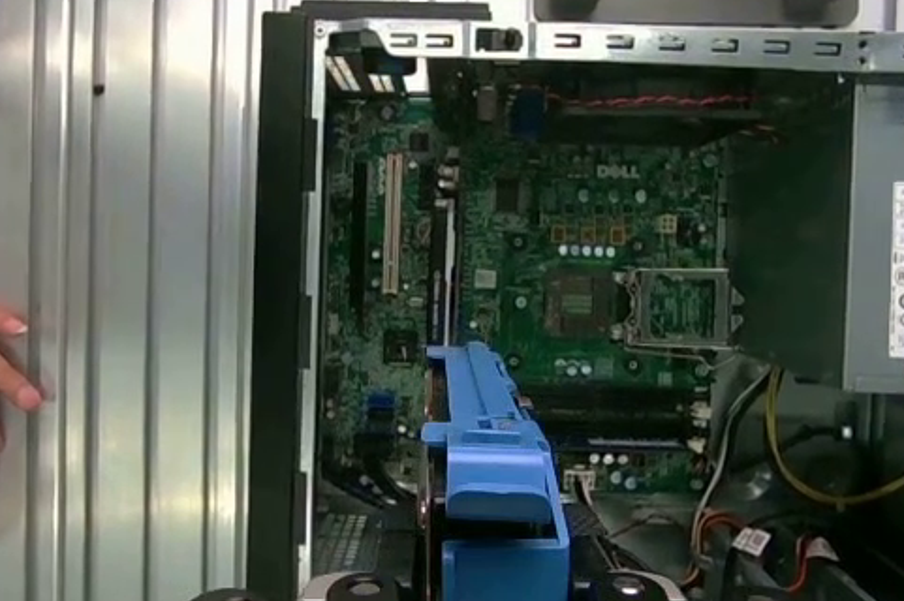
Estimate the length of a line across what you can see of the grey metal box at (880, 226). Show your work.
Physical size ~ 13.5 cm
Edge pixels: (880, 85), (880, 391)
Size in the image = 391 - 85 = 306 px
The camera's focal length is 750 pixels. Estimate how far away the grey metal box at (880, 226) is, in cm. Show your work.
Depth = focal length * physical size / size in the image = 750 * 13.5 / 306 = 33.1 cm
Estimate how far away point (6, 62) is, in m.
0.49
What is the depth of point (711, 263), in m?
0.47
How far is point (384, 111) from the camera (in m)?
0.47
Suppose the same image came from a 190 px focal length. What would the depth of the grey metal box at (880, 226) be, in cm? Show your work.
Depth = focal length * physical size / size in the image = 190 * 13.5 / 306 = 8.4 cm
